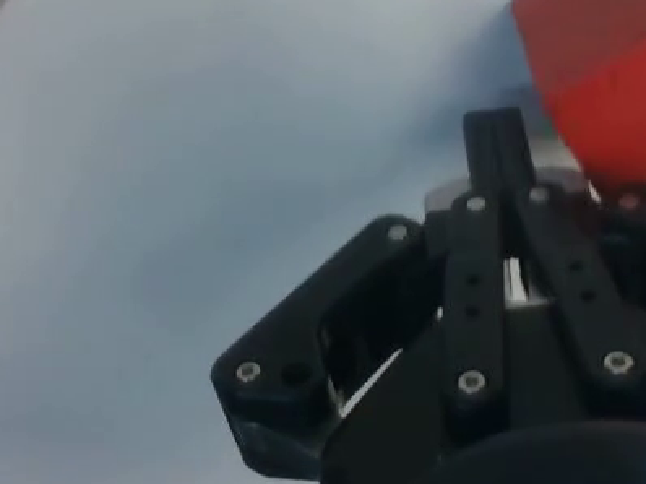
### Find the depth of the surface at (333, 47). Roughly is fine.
About 10 inches.

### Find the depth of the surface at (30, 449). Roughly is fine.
About 14 inches.

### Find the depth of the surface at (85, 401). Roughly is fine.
About 14 inches.

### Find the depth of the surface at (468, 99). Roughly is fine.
About 10 inches.

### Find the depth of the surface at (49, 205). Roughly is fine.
About 11 inches.

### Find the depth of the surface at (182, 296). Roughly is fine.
About 12 inches.

